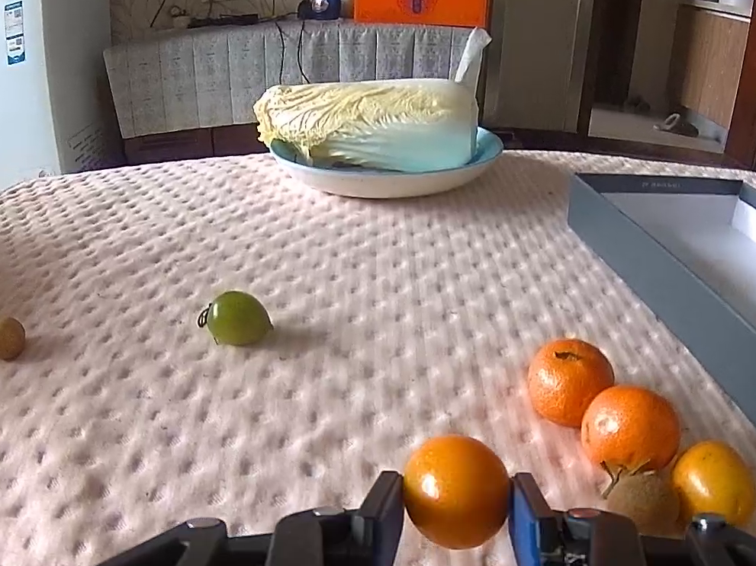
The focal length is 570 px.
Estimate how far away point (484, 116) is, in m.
2.072
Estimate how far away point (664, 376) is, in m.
0.276
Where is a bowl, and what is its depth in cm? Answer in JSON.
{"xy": [383, 181], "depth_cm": 39.9}
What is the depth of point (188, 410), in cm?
23.3
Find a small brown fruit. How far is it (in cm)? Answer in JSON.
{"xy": [7, 339], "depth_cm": 24.2}
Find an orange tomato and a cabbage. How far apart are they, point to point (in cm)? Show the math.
Orange tomato: pixel (457, 491), depth ≈ 14.3 cm
Cabbage: pixel (375, 120), depth ≈ 43.0 cm
Difference across the image ≈ 23.3 cm
Depth difference = 43.0 - 14.3 = 28.7 cm
Total distance = √(difference across the image² + depth difference²) = √(23.3² + 28.7²) = 37.0 cm
